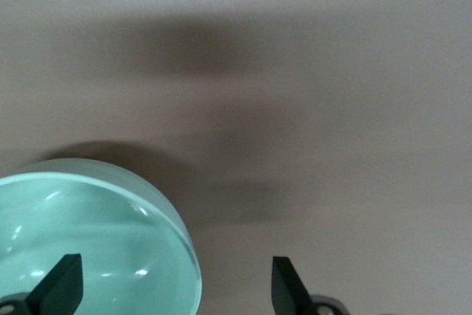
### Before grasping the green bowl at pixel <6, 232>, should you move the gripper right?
no

